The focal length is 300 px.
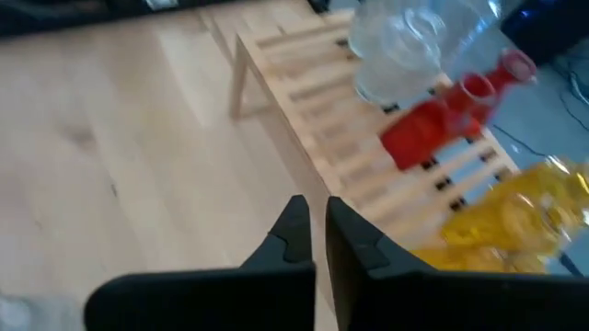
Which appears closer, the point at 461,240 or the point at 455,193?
the point at 461,240

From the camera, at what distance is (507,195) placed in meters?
0.281

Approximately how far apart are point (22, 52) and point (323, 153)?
494 millimetres

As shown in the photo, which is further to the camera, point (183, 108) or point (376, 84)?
point (183, 108)

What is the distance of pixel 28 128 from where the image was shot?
16.28 inches

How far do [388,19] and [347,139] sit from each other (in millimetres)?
128

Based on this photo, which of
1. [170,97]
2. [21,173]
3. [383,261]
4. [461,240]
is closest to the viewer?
[383,261]

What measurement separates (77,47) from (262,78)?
0.359m

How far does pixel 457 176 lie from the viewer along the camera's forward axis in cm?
34.9

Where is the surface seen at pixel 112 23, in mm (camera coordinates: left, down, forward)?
(314, -244, 515)

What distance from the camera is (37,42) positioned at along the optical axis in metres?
0.467

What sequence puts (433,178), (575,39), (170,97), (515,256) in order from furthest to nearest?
(575,39)
(170,97)
(433,178)
(515,256)

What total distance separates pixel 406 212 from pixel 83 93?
0.486m

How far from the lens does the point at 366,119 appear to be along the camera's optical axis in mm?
349

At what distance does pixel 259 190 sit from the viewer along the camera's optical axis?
459mm

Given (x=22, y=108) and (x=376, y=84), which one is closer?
(x=376, y=84)

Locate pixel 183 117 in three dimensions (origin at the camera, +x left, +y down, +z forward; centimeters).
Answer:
(17.6, -7.4, 47.7)

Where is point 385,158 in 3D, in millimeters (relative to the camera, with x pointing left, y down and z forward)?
(-101, -6, 332)

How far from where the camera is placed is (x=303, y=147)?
313 mm

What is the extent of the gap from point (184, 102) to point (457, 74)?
205.0 cm

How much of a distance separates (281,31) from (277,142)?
0.183 metres

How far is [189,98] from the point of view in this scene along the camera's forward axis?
0.493m

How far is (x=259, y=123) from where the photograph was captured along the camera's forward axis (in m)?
0.507
